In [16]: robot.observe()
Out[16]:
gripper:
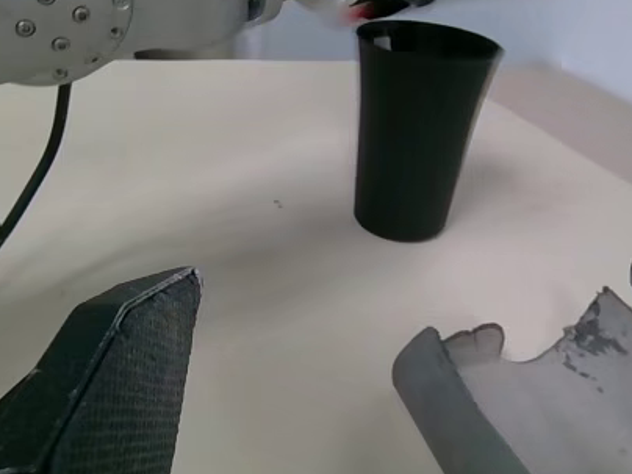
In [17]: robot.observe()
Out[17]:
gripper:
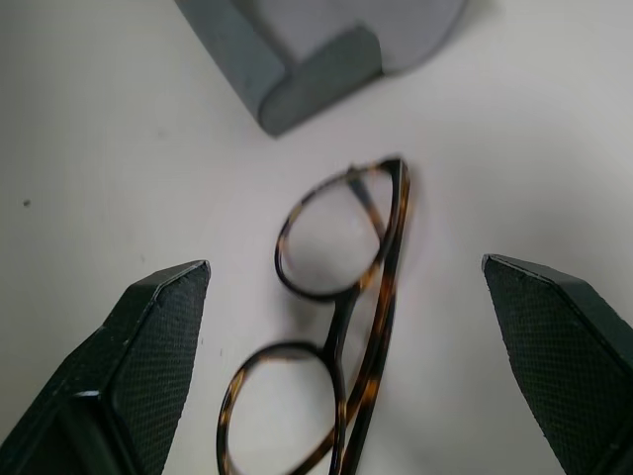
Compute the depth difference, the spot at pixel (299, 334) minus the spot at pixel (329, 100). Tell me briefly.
Looks like -31 millimetres.

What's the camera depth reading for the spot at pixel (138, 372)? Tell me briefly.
Maybe 63 millimetres.

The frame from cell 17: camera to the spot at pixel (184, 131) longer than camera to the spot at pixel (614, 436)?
yes

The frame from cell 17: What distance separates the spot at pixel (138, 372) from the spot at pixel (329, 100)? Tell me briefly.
Just about 128 millimetres.

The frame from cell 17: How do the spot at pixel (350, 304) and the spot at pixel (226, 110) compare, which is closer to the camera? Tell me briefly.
Should be the spot at pixel (350, 304).

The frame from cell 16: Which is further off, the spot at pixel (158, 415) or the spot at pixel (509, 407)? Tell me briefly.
Farther: the spot at pixel (509, 407)

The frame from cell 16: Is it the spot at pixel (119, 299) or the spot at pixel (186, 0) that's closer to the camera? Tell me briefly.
Closer: the spot at pixel (119, 299)

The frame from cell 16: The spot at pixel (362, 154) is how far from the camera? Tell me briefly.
About 354 millimetres from the camera.

